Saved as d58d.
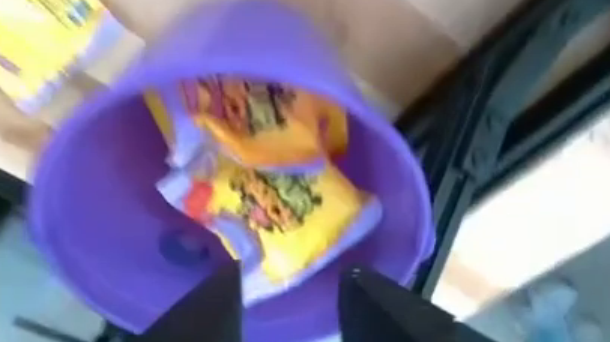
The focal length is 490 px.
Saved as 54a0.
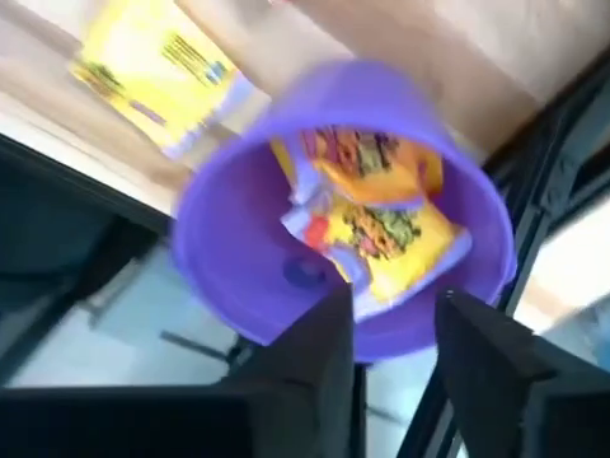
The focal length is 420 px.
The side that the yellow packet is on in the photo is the left.
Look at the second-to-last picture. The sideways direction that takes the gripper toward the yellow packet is left.
